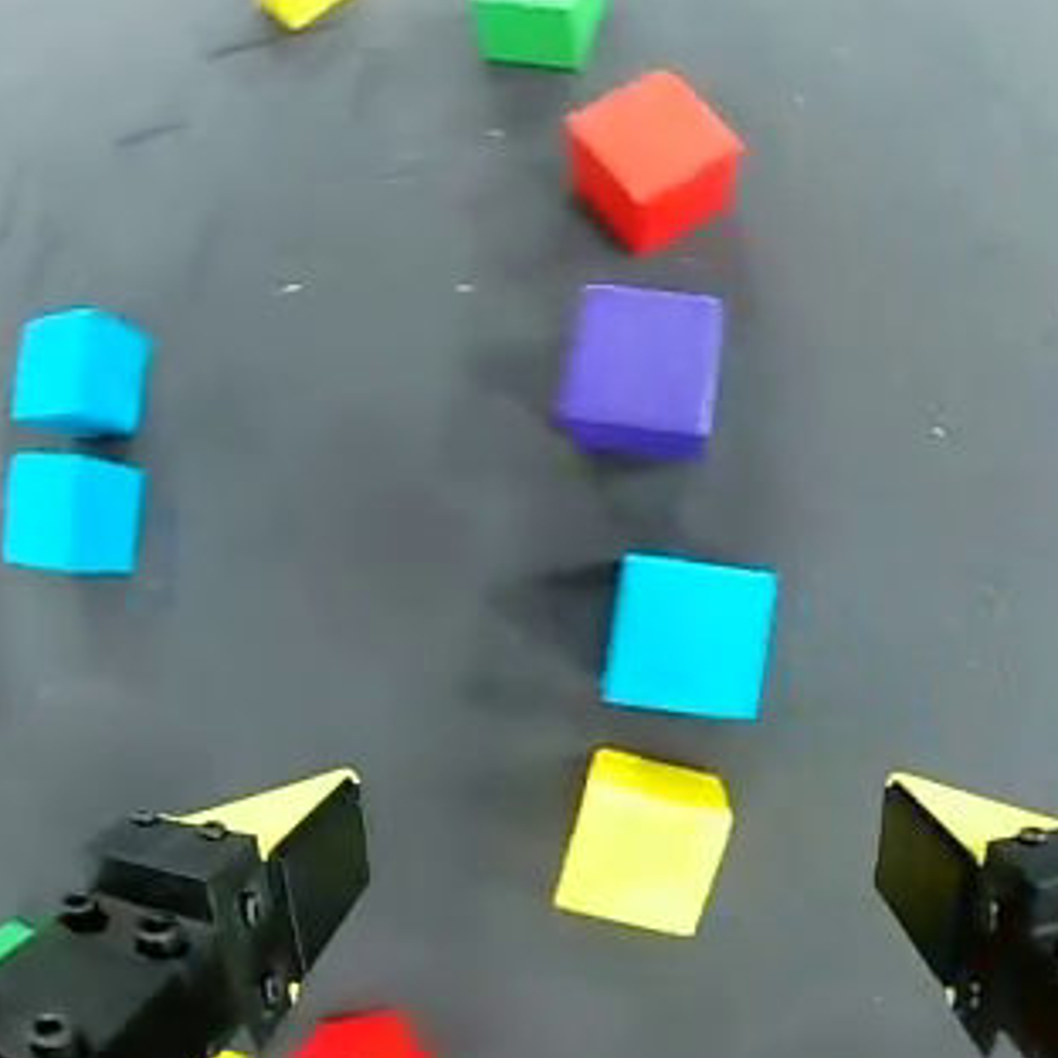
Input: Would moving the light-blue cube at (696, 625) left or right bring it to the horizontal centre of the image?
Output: Left
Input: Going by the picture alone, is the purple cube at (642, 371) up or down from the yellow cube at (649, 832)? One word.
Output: Up
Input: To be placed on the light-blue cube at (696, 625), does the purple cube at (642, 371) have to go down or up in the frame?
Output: Down
